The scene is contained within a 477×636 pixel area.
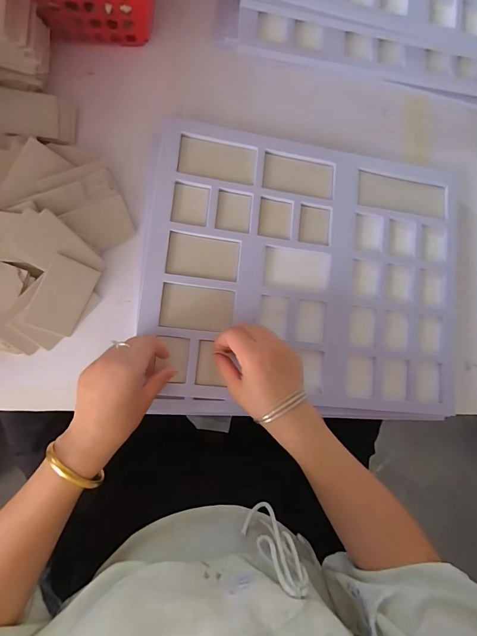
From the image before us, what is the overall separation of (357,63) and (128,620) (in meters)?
0.652

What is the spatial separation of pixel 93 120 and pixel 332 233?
0.351 meters

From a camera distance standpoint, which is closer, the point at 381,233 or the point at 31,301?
the point at 31,301

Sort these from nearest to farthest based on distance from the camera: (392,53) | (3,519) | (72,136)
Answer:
(3,519), (72,136), (392,53)

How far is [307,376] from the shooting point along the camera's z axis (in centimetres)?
45.8

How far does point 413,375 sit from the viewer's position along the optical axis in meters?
0.480

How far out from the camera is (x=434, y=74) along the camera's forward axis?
0.502 m

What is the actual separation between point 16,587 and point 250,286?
1.220 ft

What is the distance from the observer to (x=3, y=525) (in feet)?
1.015

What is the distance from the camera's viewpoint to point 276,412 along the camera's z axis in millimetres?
356

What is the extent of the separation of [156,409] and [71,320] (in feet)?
0.489

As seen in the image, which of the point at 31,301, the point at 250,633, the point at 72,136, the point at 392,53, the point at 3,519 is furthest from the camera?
the point at 392,53

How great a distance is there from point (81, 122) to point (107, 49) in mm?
105

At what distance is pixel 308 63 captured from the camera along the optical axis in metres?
0.490

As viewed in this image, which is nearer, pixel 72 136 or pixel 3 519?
pixel 3 519

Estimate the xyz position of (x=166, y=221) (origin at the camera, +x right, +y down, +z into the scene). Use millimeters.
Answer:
(-89, -120, 440)

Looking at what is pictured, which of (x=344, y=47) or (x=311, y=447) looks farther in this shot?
(x=344, y=47)

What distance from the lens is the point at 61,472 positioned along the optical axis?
320 millimetres

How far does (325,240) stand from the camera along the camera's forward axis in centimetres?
47.7

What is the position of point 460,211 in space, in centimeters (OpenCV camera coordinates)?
(32.5, -15.6, 51.9)

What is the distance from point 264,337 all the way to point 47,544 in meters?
0.281

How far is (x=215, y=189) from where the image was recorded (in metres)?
0.455

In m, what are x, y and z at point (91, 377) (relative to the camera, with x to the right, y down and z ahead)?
(-0.144, 0.059, 0.349)
